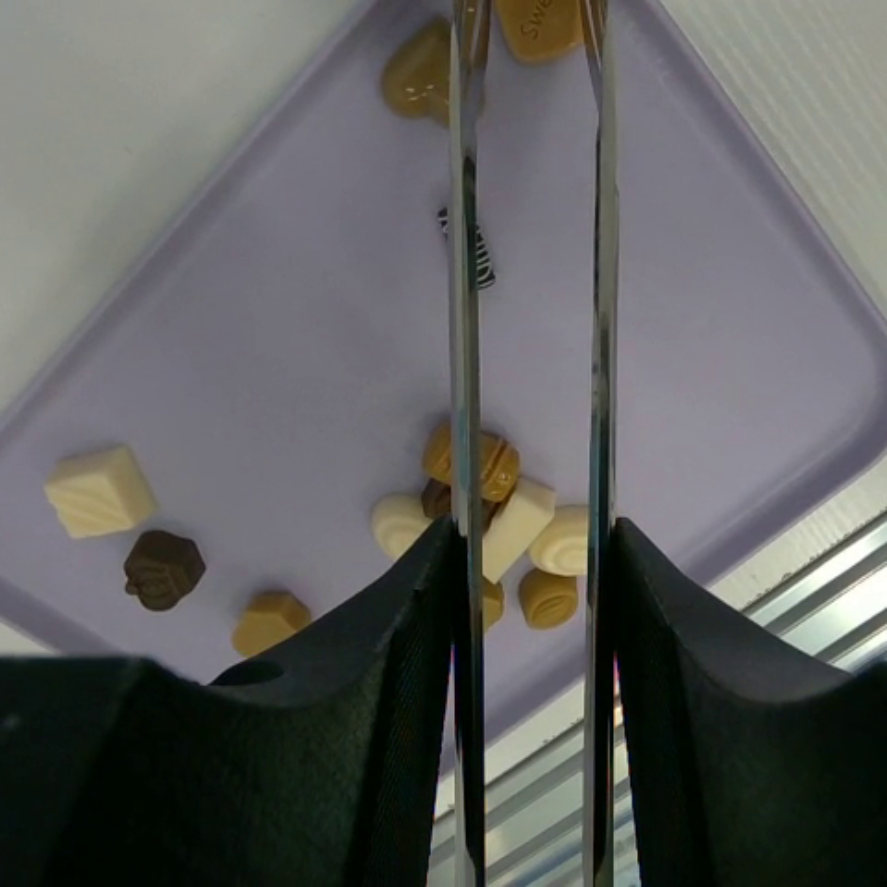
- If this photo were rotated 180 degrees, which side would the lilac tray at pixel (265,361) be on, left or right? Format: JSON
- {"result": "right"}
- Suppose a grasp at the current spot misses the cream cube at pixel (97,490). Seen from the camera, which side of the cream cube at pixel (97,490) did the empty grasp land on, right or left? Format: JSON
- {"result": "right"}
